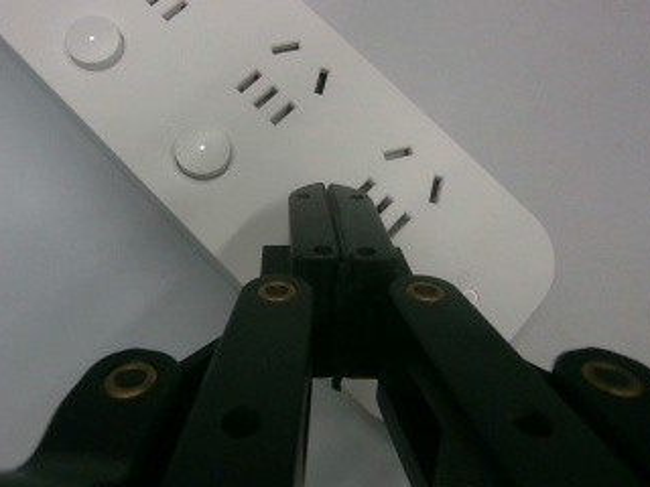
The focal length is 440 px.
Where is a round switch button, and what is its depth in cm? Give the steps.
Position in the image: (202, 151)
Edges: (173, 154), (230, 154)
Size in the image = 230 - 173 = 57 px
True size ≈ 1.4 cm
Distance = focal length × true size / size in the image = 440 × 1.4 / 57 = 10.8 cm
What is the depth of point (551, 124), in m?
0.156
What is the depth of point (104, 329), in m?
0.132
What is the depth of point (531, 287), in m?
0.112
